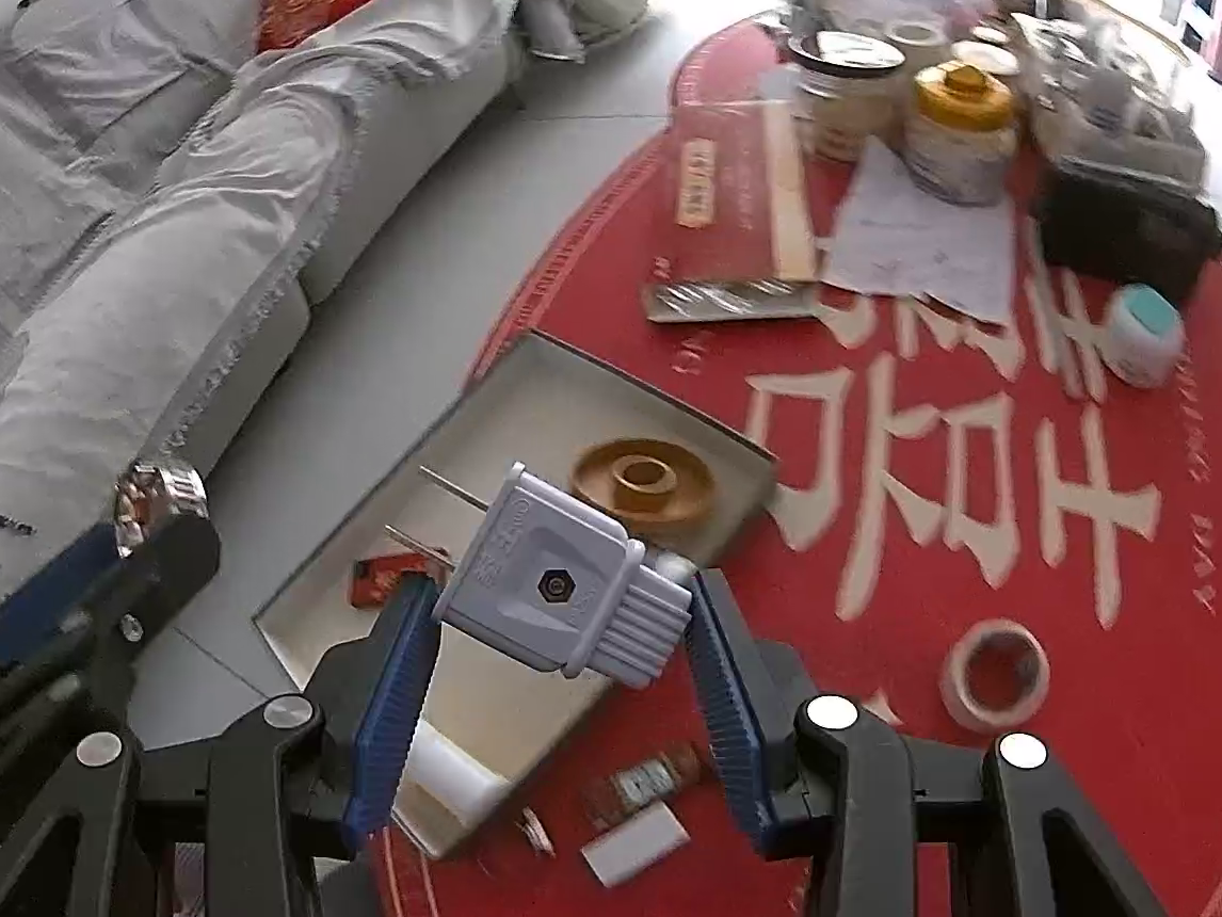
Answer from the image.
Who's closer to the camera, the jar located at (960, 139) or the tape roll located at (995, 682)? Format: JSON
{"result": "tape roll"}
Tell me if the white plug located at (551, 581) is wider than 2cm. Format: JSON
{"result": true}
